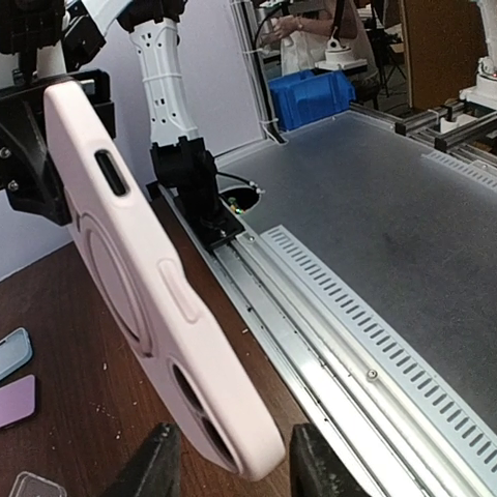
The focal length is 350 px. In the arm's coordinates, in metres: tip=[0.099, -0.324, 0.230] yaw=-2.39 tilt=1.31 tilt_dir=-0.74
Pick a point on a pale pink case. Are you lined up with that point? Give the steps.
Pale pink case: pixel (192, 364)
Going straight down, the gripper lands at: (235, 439)
Offset right in the image ≈ -0.002 m
Offset up in the image ≈ 0.008 m
Image right, in the arm's axes = (cos(yaw), sin(yaw)) = (cos(-2.39), sin(-2.39)) = (-0.731, -0.683)
Image up, in the arm's axes = (-sin(yaw), cos(yaw)) = (0.683, -0.731)
Move = offset right * image right + offset up * image up = -0.002 * (-0.731, -0.683) + 0.008 * (0.683, -0.731) = (0.007, -0.004) m
Target = tip + move = (0.099, -0.324) + (0.007, -0.004) = (0.106, -0.328) m
Distance to move = sqrt(0.007^2 + (-0.004)^2) = 0.008 m
Lined up (within 0.02 m)? 0.008 < 0.02, so yes
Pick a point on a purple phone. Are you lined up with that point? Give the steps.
Purple phone: pixel (9, 404)
Going straight down, the gripper lands at: (235, 439)
Offset right in the image ≈ -0.381 m
Offset up in the image ≈ 0.129 m
Image right, in the arm's axes = (cos(yaw), sin(yaw)) = (cos(-2.39), sin(-2.39)) = (-0.731, -0.683)
Image up, in the arm's axes = (-sin(yaw), cos(yaw)) = (0.683, -0.731)
Move = offset right * image right + offset up * image up = -0.381 * (-0.731, -0.683) + 0.129 * (0.683, -0.731) = (0.367, 0.166) m
Target = tip + move = (0.099, -0.324) + (0.367, 0.166) = (0.466, -0.158) m
Distance to move = sqrt(0.367^2 + 0.166^2) = 0.403 m
Lined up (within 0.02 m)? 0.403 >= 0.02, so no
